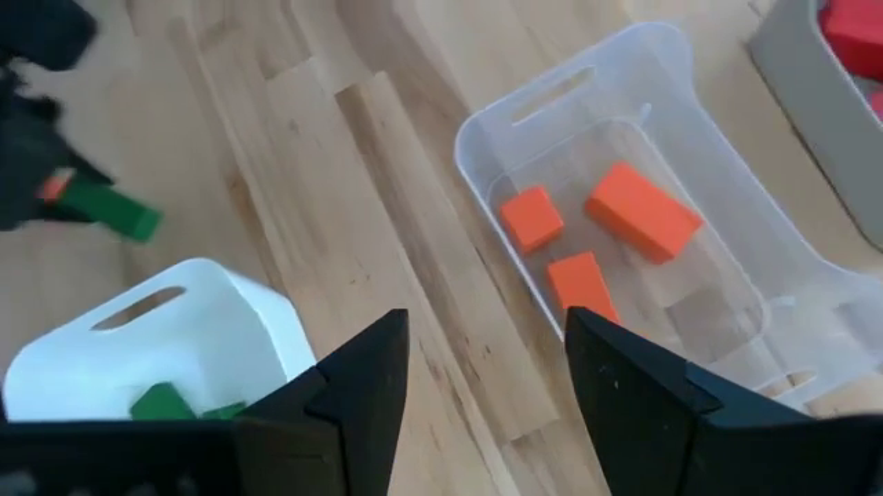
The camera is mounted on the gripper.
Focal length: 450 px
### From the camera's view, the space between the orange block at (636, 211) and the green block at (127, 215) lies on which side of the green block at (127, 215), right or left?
right

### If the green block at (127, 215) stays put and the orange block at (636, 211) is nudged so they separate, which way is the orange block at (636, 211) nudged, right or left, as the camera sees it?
right

